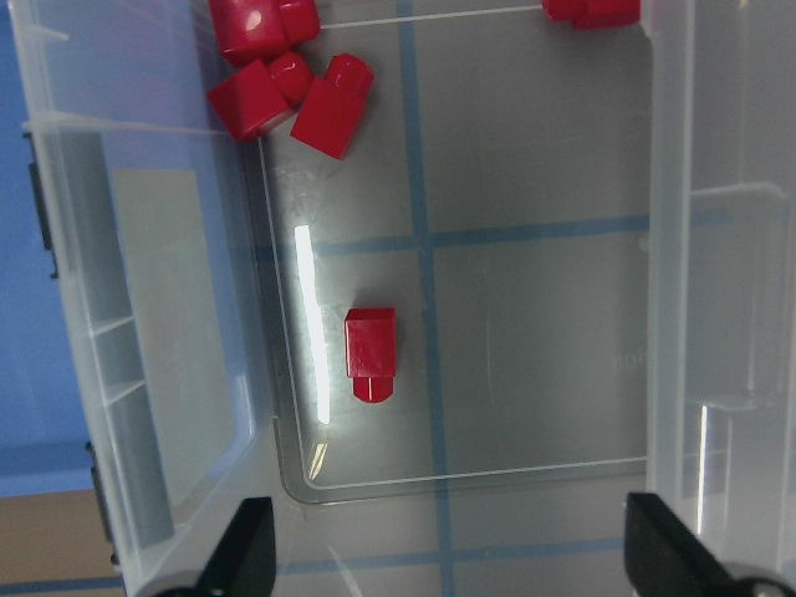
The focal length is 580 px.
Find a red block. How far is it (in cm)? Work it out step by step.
Location: (370, 352)
Edges: (370, 307), (370, 402)
Size in the image = 402 - 307 = 95 px
Physical size ≈ 6.4 cm
Depth = focal length × physical size / size in the image = 580 × 6.4 / 95 = 39.1 cm
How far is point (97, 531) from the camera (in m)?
0.444
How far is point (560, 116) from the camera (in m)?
0.365
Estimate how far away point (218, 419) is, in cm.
33.4
